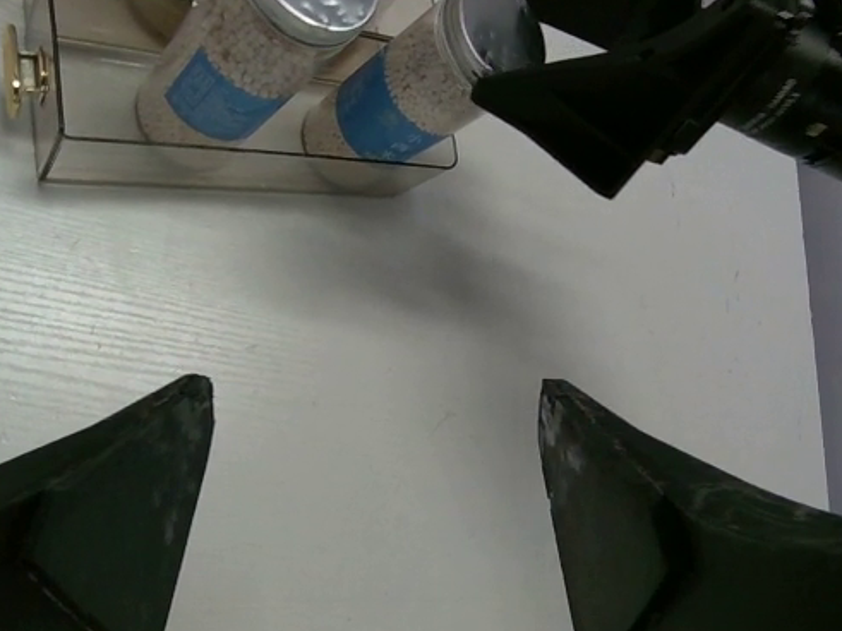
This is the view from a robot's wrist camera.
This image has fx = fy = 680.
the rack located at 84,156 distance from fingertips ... 22.8 centimeters
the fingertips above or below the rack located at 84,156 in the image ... below
